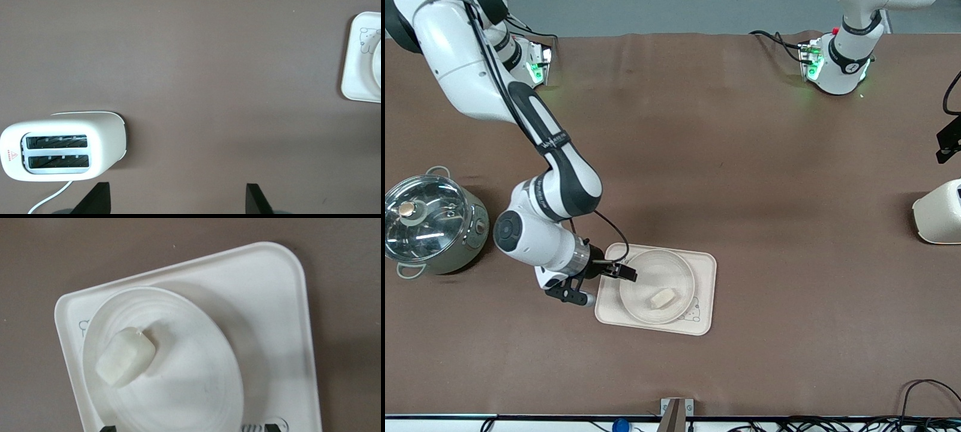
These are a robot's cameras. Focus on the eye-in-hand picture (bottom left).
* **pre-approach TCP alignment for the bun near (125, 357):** 7 cm to the left; 3 cm up.
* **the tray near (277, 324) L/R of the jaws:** Right.
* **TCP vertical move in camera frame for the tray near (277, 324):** Up.
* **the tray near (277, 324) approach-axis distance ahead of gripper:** 6 cm.
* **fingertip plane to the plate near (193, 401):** 10 cm.
